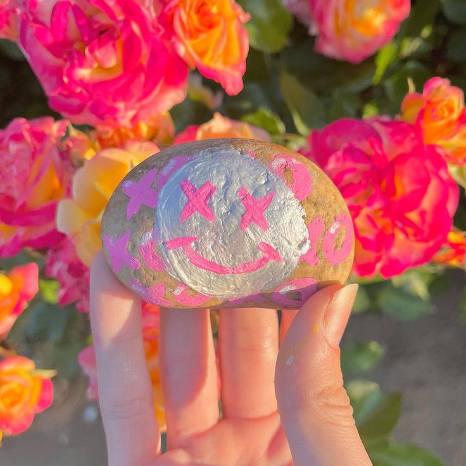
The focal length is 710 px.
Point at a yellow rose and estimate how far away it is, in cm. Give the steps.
Location: (97, 194)
Edges: (71, 240), (128, 142)
Apparent span = sqrt((128 - 71)**2 + (240 - 142)**2) = 113 px
Real span ~ 5.6 cm
Distance = focal length * real span / apparent span = 710 * 5.6 / 113 = 35.2 cm
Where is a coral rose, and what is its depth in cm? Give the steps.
Location: (387, 190)
Edges: (348, 119), (427, 261)
Apparent span = sqrt((427 - 348)**2 + (261 - 119)**2) = 162 px
Real span ~ 7.8 cm
Distance = focal length * real span / apparent span = 710 * 7.8 / 162 = 34.2 cm
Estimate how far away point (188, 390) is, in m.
0.417
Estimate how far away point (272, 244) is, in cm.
32.7
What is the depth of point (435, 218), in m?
0.345
